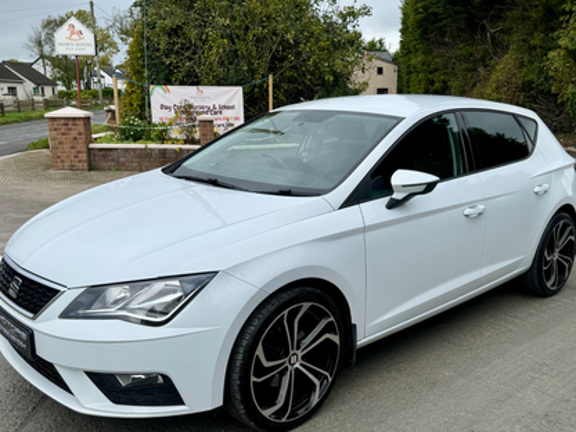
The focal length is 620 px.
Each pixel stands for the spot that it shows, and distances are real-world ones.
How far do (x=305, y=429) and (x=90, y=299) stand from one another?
125 cm

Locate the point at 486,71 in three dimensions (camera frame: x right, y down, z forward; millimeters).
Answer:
(7890, -5745, 24267)

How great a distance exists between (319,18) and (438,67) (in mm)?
14435

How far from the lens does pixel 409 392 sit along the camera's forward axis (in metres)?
3.48

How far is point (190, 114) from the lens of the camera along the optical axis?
1307 centimetres

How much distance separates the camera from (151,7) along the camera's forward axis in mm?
15316

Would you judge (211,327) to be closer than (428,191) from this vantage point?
Yes

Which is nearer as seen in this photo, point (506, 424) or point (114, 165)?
point (506, 424)

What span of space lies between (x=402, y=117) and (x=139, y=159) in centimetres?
885

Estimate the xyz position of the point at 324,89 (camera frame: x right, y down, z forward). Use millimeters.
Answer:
(985, -3370, 16510)

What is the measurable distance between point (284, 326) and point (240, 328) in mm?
274

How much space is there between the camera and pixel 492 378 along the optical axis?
3631 millimetres

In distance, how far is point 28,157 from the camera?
1427 cm

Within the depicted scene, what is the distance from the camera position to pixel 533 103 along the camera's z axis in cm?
2033

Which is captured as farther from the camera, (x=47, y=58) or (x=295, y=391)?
(x=47, y=58)

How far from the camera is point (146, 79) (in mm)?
15399

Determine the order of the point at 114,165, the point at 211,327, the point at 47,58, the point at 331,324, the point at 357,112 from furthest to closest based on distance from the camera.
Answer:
the point at 47,58 → the point at 114,165 → the point at 357,112 → the point at 331,324 → the point at 211,327

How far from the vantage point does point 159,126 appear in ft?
43.3

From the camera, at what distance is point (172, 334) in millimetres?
2623

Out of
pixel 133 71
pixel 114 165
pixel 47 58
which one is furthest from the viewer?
pixel 47 58

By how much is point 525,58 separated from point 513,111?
17397mm

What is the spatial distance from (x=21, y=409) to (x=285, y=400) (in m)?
1.43

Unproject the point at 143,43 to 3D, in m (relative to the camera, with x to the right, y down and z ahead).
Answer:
(-3.59, -4.30, 15.76)
